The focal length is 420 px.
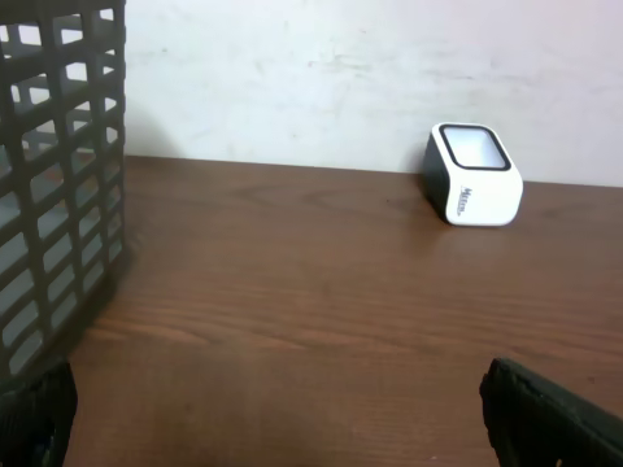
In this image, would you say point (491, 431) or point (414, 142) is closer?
point (491, 431)

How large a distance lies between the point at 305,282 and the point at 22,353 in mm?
229

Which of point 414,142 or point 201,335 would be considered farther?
point 414,142

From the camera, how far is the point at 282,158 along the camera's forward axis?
2.011 feet

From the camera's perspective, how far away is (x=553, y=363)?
34.2 cm

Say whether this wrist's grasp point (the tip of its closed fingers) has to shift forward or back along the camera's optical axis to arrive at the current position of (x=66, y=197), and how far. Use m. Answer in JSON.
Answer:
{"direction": "forward", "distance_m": 0.139}

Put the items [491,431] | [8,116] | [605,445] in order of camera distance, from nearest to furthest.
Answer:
[605,445] → [491,431] → [8,116]

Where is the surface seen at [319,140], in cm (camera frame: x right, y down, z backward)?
(1.0, -13.2, -60.2)

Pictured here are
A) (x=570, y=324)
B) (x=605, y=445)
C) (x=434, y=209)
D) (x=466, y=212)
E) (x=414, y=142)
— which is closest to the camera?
(x=605, y=445)

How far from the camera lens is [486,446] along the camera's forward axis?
273 millimetres

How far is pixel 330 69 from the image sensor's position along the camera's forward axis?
1.804ft

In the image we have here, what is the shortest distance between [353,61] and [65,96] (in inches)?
16.27

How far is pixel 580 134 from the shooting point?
62.4 cm

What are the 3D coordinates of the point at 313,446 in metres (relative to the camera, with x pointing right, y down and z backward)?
(0.001, 0.130, -0.256)

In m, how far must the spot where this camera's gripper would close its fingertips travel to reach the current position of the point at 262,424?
0.192

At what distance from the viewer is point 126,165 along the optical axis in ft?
1.838

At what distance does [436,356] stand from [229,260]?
20.2 cm

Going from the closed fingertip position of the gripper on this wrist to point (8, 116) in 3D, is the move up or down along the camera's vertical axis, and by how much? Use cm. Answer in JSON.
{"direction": "up", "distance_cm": 8.5}

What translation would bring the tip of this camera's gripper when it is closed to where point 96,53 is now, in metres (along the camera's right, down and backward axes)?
(-0.110, -0.133, -0.128)

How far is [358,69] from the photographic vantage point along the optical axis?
1.814 ft

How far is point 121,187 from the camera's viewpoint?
289mm

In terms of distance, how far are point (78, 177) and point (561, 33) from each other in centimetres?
58.5

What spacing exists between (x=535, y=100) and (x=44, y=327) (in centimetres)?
62.6

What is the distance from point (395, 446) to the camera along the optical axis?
0.264 m

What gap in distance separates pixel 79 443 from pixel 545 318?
0.377 metres

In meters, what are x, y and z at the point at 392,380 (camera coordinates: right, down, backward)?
(0.057, 0.106, -0.307)

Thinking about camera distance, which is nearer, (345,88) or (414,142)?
(345,88)
